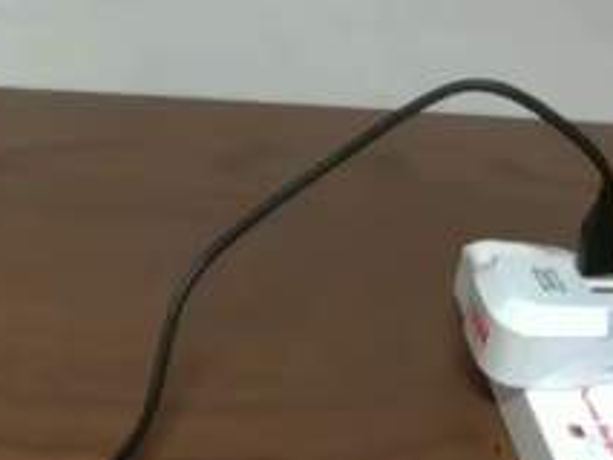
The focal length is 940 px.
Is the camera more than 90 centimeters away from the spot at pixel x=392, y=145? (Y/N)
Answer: N
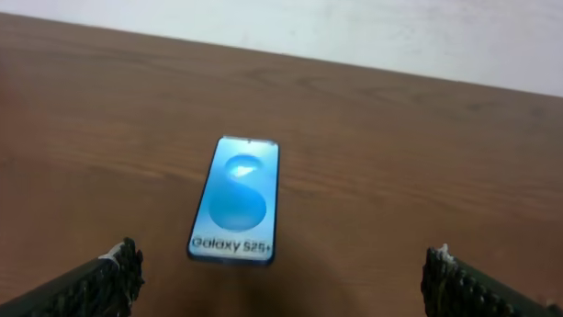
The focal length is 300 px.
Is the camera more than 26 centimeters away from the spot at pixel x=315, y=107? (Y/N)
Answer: Y
